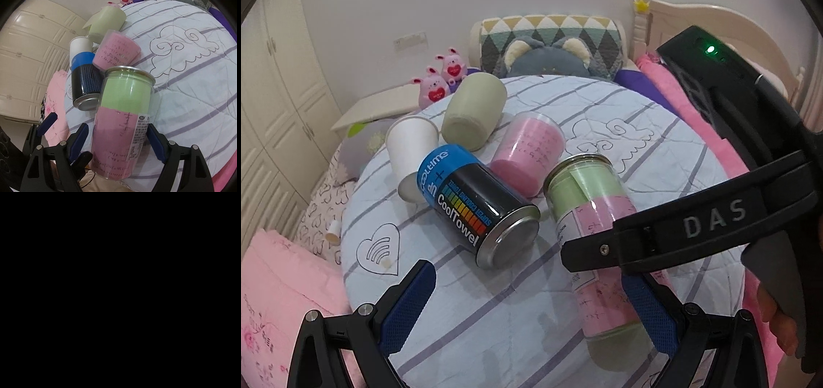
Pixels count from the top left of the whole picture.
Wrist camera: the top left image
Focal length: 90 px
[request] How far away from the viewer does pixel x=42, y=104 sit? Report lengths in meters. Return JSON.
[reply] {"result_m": 0.954}
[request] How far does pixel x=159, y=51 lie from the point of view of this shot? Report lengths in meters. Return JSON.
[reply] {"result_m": 0.126}
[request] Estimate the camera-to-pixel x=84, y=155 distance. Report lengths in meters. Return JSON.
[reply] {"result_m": 0.081}
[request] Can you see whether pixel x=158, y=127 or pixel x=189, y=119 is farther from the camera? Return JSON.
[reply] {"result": "pixel x=158, y=127"}
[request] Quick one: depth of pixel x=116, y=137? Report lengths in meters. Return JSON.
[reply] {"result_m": 0.084}
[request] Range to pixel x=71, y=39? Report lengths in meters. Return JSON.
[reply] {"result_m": 1.317}
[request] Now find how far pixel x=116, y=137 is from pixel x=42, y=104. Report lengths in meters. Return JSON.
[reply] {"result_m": 1.339}
